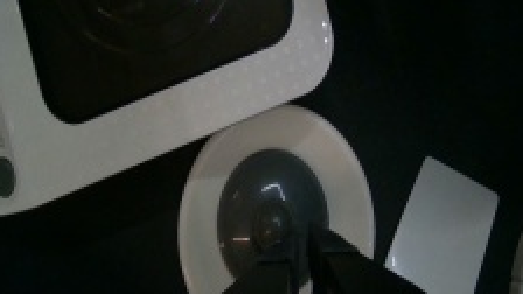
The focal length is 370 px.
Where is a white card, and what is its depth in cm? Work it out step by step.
Position in the image: (444, 243)
Edges: (398, 225), (481, 254)
Span in pixels = √((481 − 398)² + (254 − 225)²) = 88 px
Physical span ≈ 4.8 cm
Distance = focal length × physical span / span in pixels = 370 × 4.8 / 88 = 20.2 cm
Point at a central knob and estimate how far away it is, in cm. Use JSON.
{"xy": [274, 225], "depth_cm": 17.5}
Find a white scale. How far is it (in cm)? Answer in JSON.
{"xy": [150, 8], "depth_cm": 16.2}
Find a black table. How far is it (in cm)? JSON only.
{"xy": [127, 229], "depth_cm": 18.7}
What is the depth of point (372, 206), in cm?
18.4
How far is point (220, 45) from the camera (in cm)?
15.9
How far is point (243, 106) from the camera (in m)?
0.160
